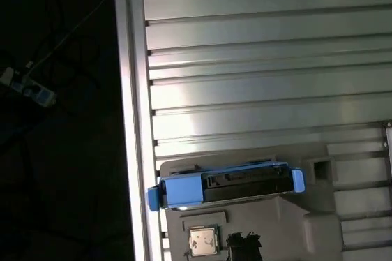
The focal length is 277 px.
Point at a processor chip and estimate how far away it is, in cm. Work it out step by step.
Location: (204, 240)
Endpoints: (189, 242), (219, 239)
Size in pixels = √((219 - 189)² + (242 - 239)²) = 30 px
Actual size ≈ 3.6 cm
Depth = focal length × actual size / size in pixels = 277 × 3.6 / 30 = 33.2 cm
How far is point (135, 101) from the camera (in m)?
0.360
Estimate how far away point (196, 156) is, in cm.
35.2
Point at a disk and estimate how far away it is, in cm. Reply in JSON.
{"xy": [226, 184], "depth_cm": 20.2}
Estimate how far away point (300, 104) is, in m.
0.361
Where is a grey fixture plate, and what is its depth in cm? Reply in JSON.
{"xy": [307, 222], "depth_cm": 21.4}
